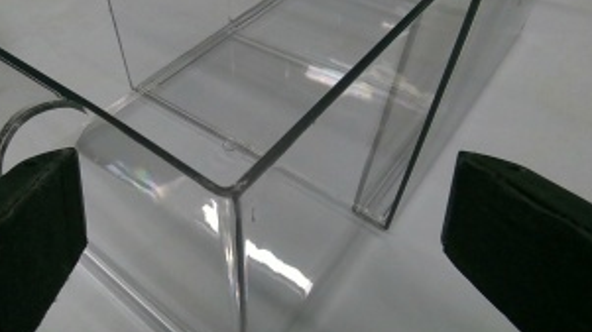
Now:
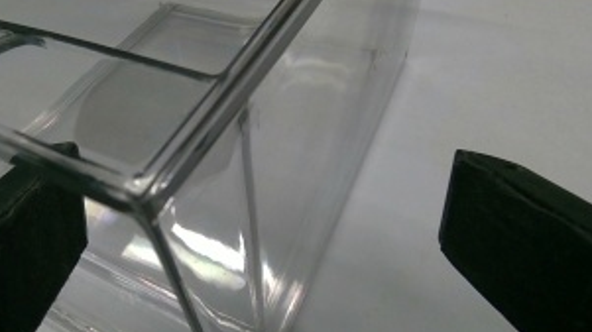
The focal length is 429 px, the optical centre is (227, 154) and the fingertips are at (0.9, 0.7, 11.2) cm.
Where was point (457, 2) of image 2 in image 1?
out of view
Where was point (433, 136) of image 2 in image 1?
[540, 90]
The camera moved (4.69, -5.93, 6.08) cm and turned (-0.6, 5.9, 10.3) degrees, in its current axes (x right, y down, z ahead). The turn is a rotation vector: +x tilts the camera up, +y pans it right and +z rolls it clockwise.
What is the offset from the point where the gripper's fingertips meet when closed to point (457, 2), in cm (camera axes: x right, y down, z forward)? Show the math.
In image 1: out of view, so can't triangulate
Depth ≈ 25.2 cm
Right of the camera = (x - centre x) · depth / focal length = (457 - 227) · 25.2 / 429 = 13.5 cm
Down from the camera = (y - centre y) · depth / focal length = (2 - 154) · 25.2 / 429 = -8.9 cm
From the fingertips = (right, down, depth) - fingertips = (13.5, -8.9, 25.2) - (0.9, 0.7, 11.2) = (12.6, -9.6, 14.0) cm
Would closing now pinch that exact spot? no
